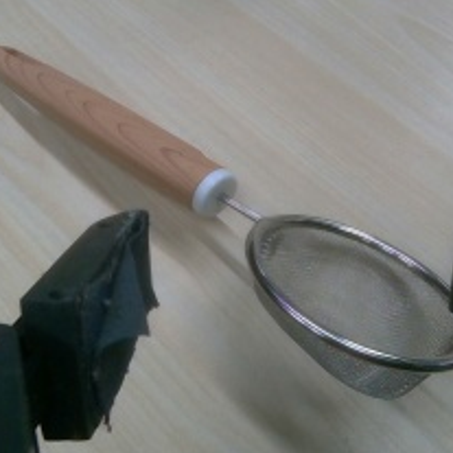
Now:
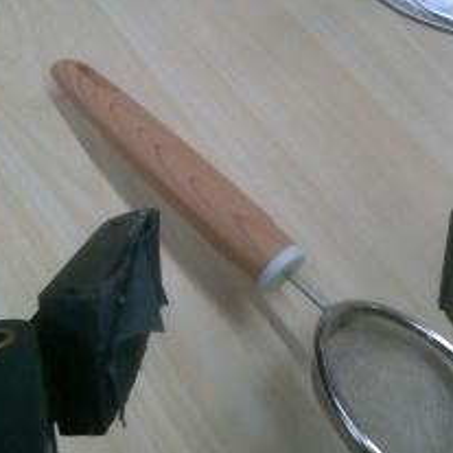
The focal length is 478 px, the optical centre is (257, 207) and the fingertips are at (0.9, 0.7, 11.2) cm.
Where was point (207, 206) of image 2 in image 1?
[134, 145]
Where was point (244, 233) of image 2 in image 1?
[171, 162]
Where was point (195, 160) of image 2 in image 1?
[122, 110]
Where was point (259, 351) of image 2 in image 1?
[208, 279]
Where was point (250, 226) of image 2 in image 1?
[178, 156]
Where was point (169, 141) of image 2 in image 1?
[96, 98]
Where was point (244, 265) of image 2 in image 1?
[176, 194]
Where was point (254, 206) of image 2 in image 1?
[182, 142]
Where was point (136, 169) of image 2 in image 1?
[68, 129]
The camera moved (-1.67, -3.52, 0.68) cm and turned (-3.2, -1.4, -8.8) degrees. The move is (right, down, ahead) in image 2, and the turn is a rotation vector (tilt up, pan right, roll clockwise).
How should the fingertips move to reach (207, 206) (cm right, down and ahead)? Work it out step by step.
Same point in image 1: (134, 145)
Lens distortion: small
Without the rotation = (134, 145) rotated by (3.2, 1.4, 8.8) degrees = (158, 101)
Shift in y = 101 - 206 = -105 px
Pixels from centre = 101 - 207 = -106 px
Depth = (focal length * move down - pixels from centre * move ahead) / shift = (478 * (-3.52) - (-106) * 0.68) / (-105) = (-1682.56 - (-72.08)) / (-105) = -1610.48 / (-105) = 15.3 cm
Right of the camera = (x - centre x) * depth / focal length = (207 - 257) * 15.3 / 478 = -1.6 cm
Down from the camera = (y - centre y) * depth / focal length = (206 - 207) * 15.3 / 478 = 0.0 cm
From the fingertips = (right, down, depth) - fingertips = (-1.6, 0.0, 15.3) - (0.9, 0.7, 11.2) = (-2.5, -0.7, 4.1) cm
Between the fingers? no
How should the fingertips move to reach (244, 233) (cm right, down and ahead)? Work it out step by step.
Same point in image 1: (171, 162)
Lens distortion: small
Without the rotation = (171, 162) rotated by (3.2, 1.4, 8.8) degrees = (192, 123)
Shift in y = 123 - 233 = -110 px
Pixels from centre = 123 - 207 = -84 px
Depth = (focal length * move down - pixels from centre * move ahead) / shift = (478 * (-3.52) - (-84) * 0.68) / (-110) = (-1682.56 - (-57.12)) / (-110) = -1625.44 / (-110) = 14.8 cm
Right of the camera = (x - centre x) * depth / focal length = (244 - 257) * 14.8 / 478 = -0.4 cm
Down from the camera = (y - centre y) * depth / focal length = (233 - 207) * 14.8 / 478 = 0.8 cm
From the fingertips = (right, down, depth) - fingertips = (-0.4, 0.8, 14.8) - (0.9, 0.7, 11.2) = (-1.3, 0.1, 3.6) cm
Between the fingers? no
